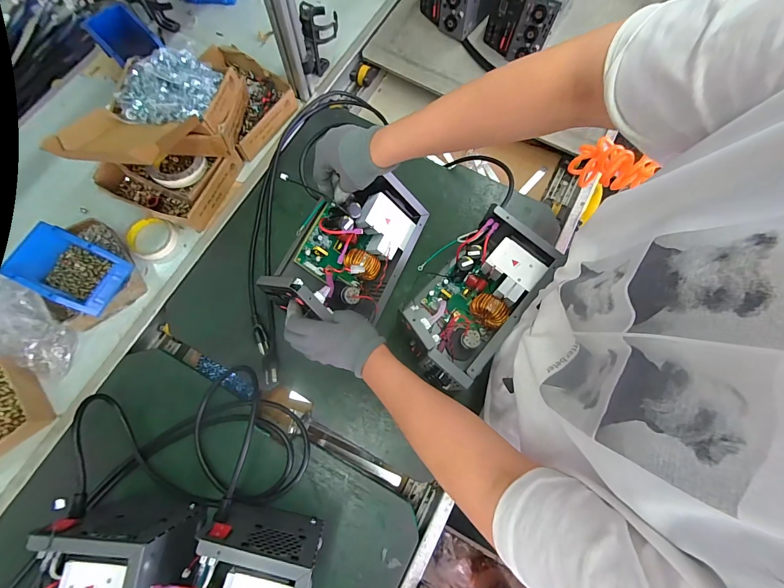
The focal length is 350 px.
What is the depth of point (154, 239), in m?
0.667
